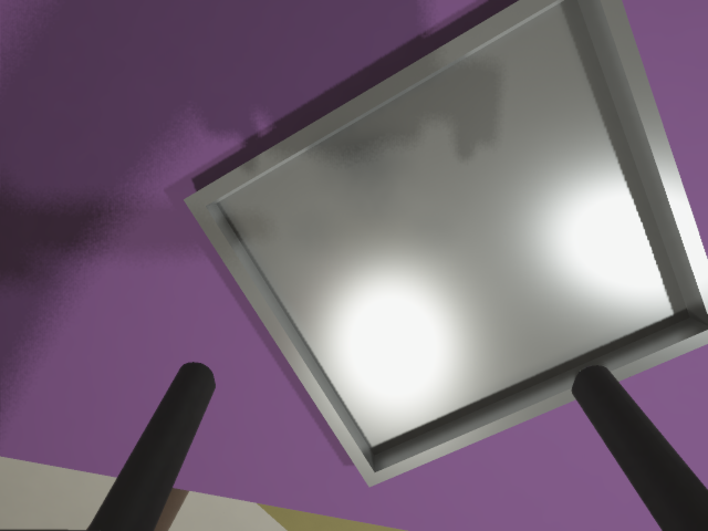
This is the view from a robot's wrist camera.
1. What is the range offset of the spot at pixel (81, 341) behind the spot at pixel (677, 231)?
[a] 7 cm
[b] 2 cm
[c] 4 cm
[d] 1 cm
c
2. What is the range offset of the spot at pixel (74, 426) behind the spot at pixel (562, 121)?
[a] 11 cm
[b] 5 cm
[c] 3 cm
[d] 23 cm
b
3. What is the range offset of the spot at pixel (43, 370) behind the spot at pixel (410, 185)?
[a] 6 cm
[b] 3 cm
[c] 10 cm
[d] 17 cm
b
4. Say the depth of the tray @ (470, 236).
[a] 43 cm
[b] 29 cm
[c] 19 cm
[d] 13 cm
c
5. Depth reading at the spot at pixel (565, 158)?
[a] 18 cm
[b] 12 cm
a
6. Q: distance between the tray @ (470, 236) and the spot at pixel (565, 158)?
[a] 3 cm
[b] 6 cm
b
7. Please compute the straight-line distance between the spot at pixel (81, 341) and the spot at pixel (677, 231).
[a] 63 cm
[b] 31 cm
b
